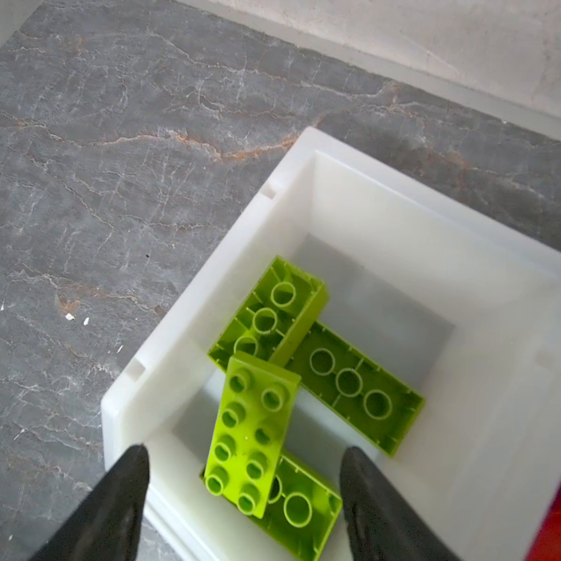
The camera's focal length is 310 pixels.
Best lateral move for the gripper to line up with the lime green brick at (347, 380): right.
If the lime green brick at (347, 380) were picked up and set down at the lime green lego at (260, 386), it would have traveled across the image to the left.
